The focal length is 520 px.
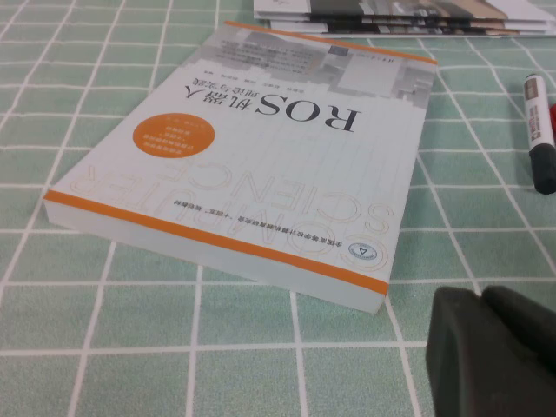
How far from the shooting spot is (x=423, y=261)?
295 mm

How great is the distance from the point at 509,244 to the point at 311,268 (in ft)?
0.413

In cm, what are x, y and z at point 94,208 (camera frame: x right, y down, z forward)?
(-9.7, -0.3, 28.8)

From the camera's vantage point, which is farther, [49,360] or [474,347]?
[49,360]

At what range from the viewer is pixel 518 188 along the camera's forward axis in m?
0.347

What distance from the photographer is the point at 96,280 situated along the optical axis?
10.81 inches

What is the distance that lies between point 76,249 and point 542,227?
0.272 m

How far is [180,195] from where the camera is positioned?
0.298m

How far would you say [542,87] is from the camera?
41.7 cm

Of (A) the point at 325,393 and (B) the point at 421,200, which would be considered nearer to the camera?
(A) the point at 325,393

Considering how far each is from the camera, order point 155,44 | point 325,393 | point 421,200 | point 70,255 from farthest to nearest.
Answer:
point 155,44
point 421,200
point 70,255
point 325,393

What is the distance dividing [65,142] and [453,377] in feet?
1.078

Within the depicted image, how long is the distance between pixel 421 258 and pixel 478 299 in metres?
0.196

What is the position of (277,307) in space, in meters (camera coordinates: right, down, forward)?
(0.003, 0.047, 0.266)

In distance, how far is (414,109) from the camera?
1.253ft

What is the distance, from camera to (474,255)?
0.300m

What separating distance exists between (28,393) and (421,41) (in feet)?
1.464

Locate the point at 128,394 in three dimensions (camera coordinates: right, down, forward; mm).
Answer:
(-62, 77, 228)

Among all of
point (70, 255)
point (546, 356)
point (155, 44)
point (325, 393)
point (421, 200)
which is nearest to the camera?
point (546, 356)

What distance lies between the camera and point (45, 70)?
0.441m

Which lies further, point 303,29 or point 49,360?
point 303,29

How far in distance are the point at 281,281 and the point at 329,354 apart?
46 mm

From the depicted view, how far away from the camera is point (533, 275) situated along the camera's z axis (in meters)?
0.291
